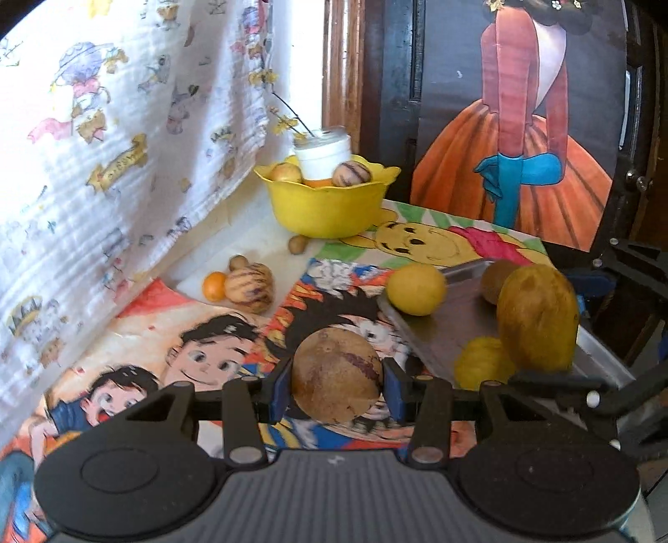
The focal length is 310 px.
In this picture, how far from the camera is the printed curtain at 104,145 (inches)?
6.7 in.
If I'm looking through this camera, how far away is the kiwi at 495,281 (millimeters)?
312 mm.
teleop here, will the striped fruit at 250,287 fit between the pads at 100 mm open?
Yep.
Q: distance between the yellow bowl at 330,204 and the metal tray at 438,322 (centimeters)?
20.5 cm.
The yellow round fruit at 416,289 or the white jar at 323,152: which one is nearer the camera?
The yellow round fruit.
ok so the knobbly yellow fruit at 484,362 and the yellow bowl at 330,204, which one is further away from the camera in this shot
The yellow bowl.
